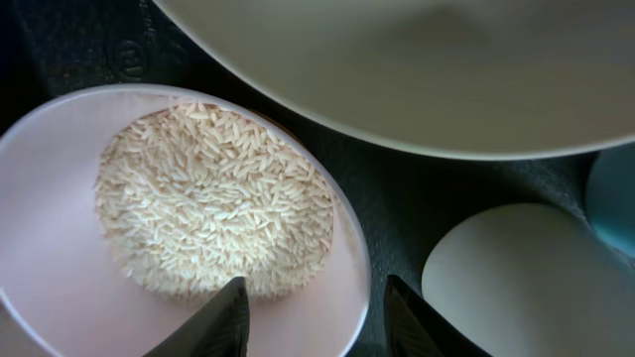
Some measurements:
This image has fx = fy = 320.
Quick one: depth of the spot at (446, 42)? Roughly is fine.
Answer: 11 cm
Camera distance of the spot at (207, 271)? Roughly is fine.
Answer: 14 cm
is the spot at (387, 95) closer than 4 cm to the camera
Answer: no
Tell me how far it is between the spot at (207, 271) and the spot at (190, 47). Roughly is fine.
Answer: 9 cm
